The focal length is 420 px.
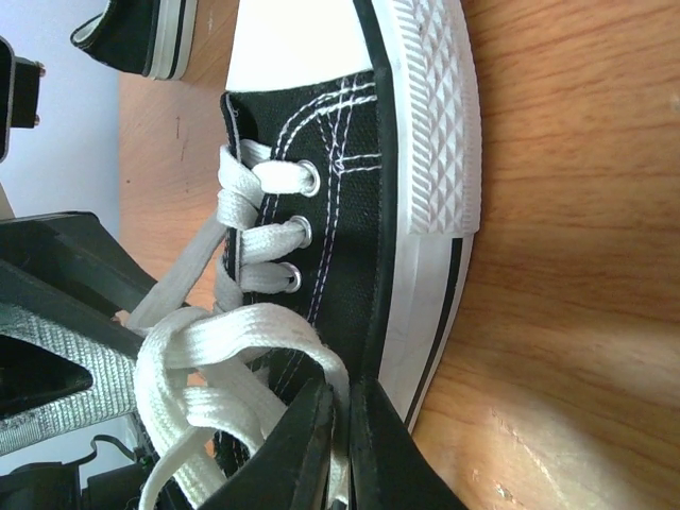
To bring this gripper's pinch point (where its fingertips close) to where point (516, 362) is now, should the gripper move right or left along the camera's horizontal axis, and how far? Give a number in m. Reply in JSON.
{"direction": "right", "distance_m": 0.041}

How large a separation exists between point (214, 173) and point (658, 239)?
243mm

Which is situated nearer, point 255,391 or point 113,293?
point 255,391

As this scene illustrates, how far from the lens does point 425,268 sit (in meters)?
0.097

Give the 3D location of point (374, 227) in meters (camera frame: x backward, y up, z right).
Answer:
(-0.097, 0.006, 0.008)

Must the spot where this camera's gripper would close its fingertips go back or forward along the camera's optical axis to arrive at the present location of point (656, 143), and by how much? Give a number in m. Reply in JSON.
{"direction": "back", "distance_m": 0.021}

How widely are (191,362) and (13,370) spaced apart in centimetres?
7.2

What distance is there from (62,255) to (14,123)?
4.6 centimetres

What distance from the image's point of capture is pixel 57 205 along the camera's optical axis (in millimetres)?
620

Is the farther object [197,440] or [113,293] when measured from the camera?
[113,293]

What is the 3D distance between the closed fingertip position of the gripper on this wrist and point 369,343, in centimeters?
1.5

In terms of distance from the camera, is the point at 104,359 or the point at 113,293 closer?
the point at 104,359

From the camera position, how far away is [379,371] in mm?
103

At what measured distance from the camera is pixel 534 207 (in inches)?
3.66

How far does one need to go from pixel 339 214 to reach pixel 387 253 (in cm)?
1.7

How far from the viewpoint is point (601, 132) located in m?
0.081

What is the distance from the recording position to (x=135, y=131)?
0.493m

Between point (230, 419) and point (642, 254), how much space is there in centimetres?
8.9

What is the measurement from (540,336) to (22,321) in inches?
4.84

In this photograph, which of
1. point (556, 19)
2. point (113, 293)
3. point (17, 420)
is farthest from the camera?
point (113, 293)

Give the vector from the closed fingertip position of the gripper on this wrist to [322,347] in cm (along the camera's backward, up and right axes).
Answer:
(0.5, 1.4, -0.5)

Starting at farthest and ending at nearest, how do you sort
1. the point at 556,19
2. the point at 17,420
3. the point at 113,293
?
the point at 113,293
the point at 17,420
the point at 556,19

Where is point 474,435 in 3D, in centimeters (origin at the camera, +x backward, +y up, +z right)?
(-10.8, -4.7, 3.5)

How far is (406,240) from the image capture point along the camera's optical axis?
95 millimetres

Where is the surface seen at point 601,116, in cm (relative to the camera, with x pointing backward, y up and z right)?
(-8.1, 2.7, 5.1)

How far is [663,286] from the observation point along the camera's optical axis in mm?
74

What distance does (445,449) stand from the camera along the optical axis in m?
0.117
